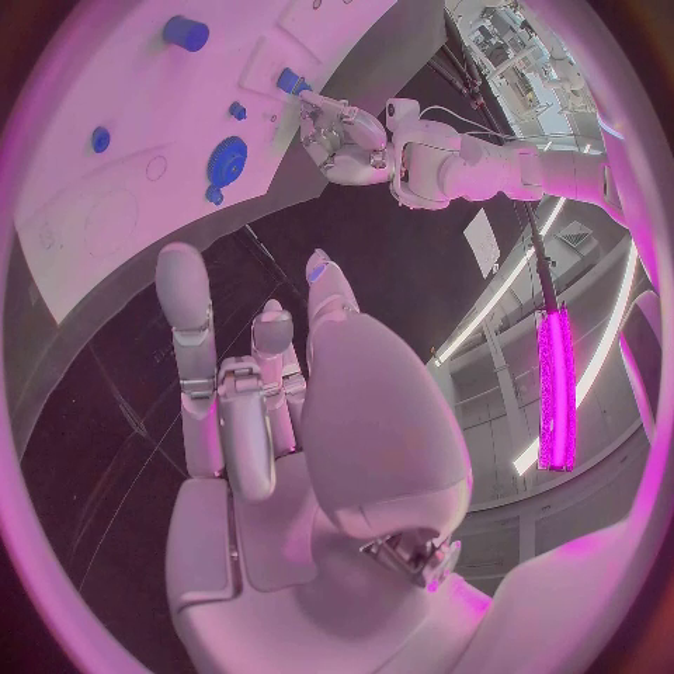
**what's the real distance the spot at pixel <252, 163> to the spot at pixel <487, 385>
Roughly is fine.**
335 cm

**From where the camera is, is the spot at pixel <219, 325> the more distant one compared to the spot at pixel <492, 420>?**
nope

**Which is farther away in this picture, the spot at pixel <302, 156> or the spot at pixel <252, 163>?**
the spot at pixel <302, 156>

